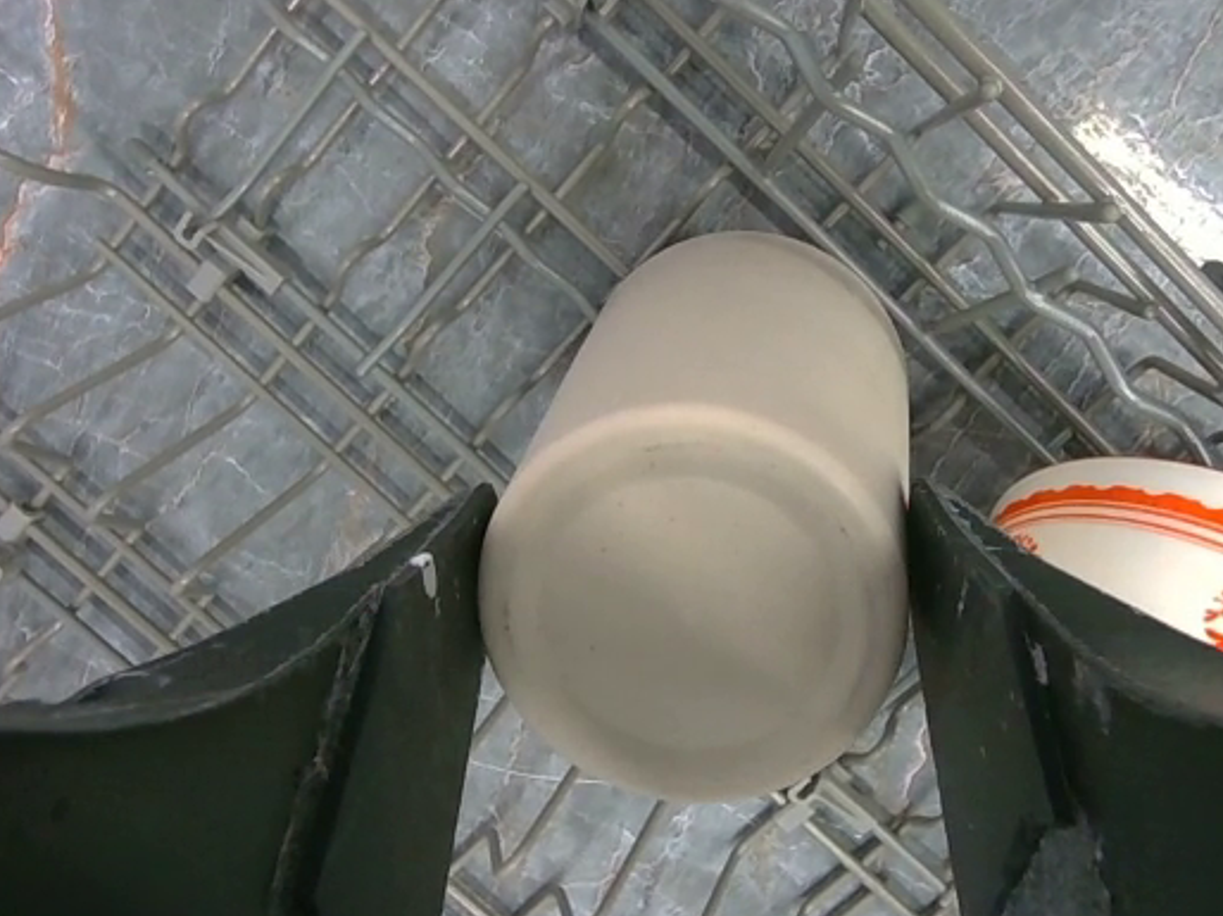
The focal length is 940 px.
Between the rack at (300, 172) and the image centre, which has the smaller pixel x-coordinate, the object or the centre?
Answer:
the object
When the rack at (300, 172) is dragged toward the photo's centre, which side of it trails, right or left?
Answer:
left
